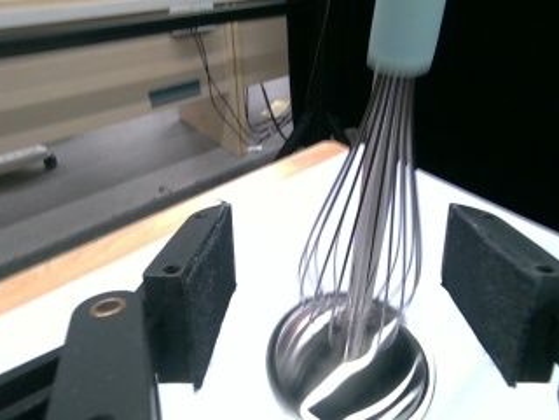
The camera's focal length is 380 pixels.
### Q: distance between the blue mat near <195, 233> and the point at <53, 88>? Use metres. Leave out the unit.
Not in view

### Report the depth value at the white table cover near <271, 202>. Use metres. Leave out the unit.
0.521

